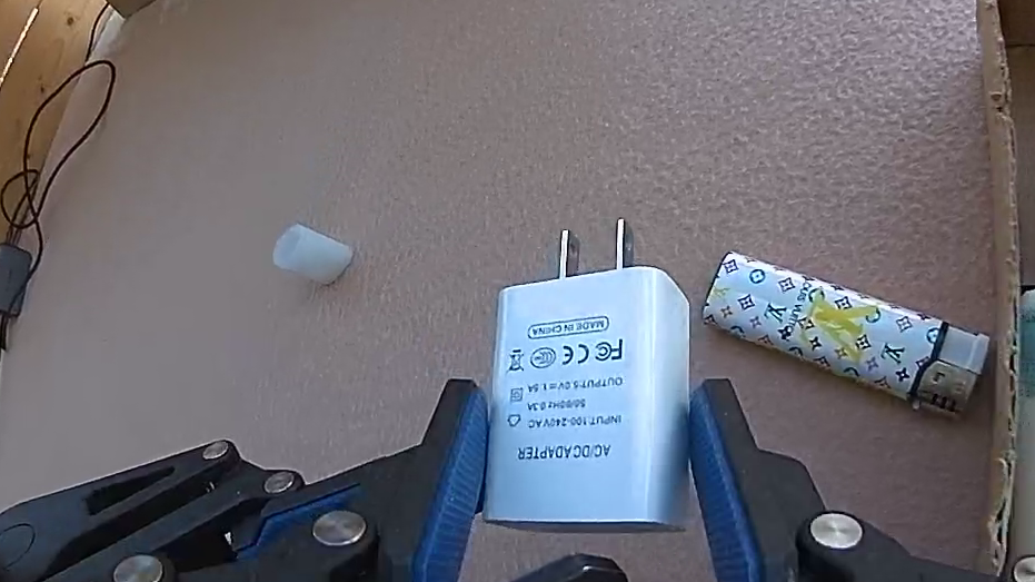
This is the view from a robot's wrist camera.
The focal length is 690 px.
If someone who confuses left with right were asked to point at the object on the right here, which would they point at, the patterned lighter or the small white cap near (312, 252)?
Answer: the small white cap
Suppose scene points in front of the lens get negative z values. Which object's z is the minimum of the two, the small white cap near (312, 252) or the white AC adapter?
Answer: the small white cap
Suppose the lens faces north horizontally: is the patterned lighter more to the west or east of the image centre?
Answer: east
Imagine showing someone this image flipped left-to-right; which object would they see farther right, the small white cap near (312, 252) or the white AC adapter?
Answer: the small white cap
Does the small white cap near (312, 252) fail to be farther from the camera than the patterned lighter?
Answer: no
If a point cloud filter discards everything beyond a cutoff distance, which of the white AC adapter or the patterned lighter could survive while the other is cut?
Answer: the white AC adapter
